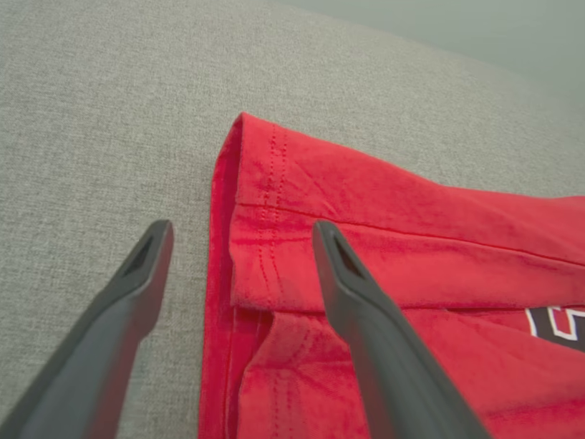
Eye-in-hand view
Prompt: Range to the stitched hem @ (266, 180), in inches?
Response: 4.9

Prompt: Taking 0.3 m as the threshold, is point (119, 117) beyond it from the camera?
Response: Nope.

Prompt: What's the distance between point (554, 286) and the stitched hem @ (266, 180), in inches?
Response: 5.5

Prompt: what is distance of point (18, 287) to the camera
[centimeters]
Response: 10.4

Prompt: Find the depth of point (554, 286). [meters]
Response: 0.171

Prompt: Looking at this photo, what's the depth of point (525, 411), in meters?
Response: 0.142

